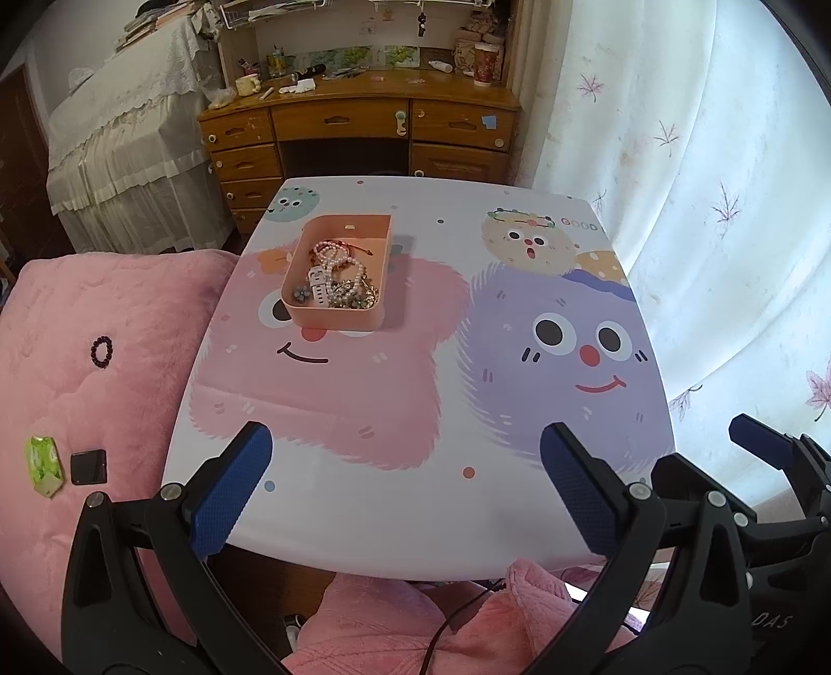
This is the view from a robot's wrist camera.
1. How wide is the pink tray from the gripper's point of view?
14.0 centimetres
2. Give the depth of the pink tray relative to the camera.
37.7 centimetres
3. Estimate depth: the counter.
34.7 centimetres
